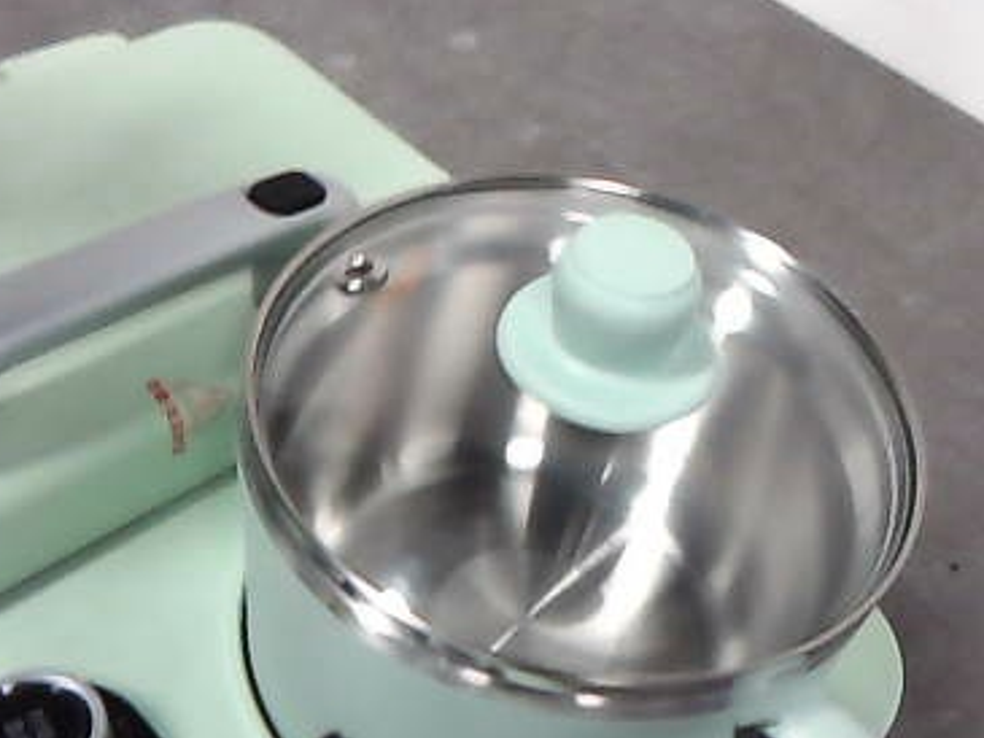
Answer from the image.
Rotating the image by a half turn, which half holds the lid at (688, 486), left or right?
left
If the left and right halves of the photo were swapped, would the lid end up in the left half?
yes
